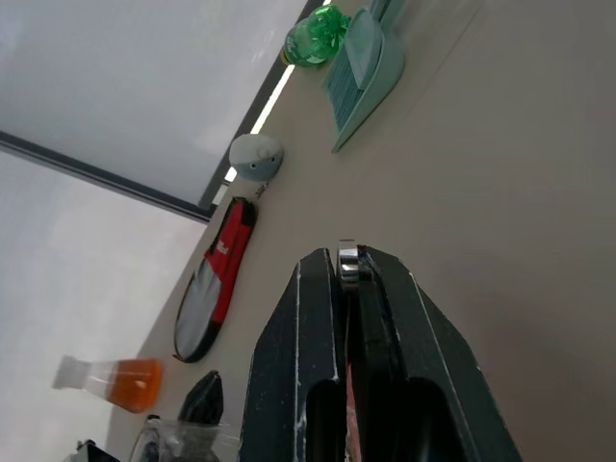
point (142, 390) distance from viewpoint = 698 mm
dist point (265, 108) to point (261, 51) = 123 mm
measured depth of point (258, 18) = 771 mm
